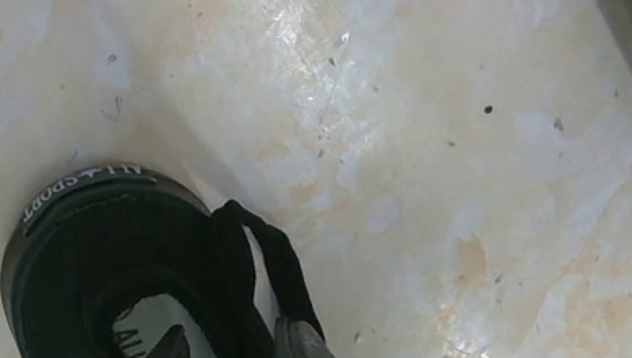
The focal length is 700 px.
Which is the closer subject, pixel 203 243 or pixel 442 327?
pixel 203 243

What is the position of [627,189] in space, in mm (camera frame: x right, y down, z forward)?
(120, 5, 287)

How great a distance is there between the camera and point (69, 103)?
0.624ft

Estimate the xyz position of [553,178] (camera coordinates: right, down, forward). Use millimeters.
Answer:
(86, 0, 270)

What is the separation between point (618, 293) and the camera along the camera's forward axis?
30.4cm

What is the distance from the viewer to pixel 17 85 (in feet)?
0.601

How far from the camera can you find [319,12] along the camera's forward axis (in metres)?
0.214

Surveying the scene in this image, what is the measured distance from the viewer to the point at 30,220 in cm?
17.8

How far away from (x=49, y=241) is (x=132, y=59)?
0.192ft

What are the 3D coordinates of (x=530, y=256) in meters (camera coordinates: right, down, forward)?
(0.081, 0.030, 0.277)

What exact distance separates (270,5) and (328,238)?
78 mm

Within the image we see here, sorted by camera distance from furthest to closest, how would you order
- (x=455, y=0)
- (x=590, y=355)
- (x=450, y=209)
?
(x=590, y=355) → (x=450, y=209) → (x=455, y=0)

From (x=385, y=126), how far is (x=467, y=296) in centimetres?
7.9

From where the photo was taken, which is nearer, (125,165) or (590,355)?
(125,165)

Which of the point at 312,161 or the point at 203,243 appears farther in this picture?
the point at 312,161

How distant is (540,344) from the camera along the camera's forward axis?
0.294 meters

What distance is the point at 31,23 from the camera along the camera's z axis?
0.594 feet

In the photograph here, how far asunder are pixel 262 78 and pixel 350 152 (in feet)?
0.129

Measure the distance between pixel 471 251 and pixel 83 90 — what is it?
0.150 m

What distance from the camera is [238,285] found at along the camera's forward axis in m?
0.169

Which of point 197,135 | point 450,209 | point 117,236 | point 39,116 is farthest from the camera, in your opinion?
point 450,209

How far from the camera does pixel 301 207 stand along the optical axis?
0.230 m
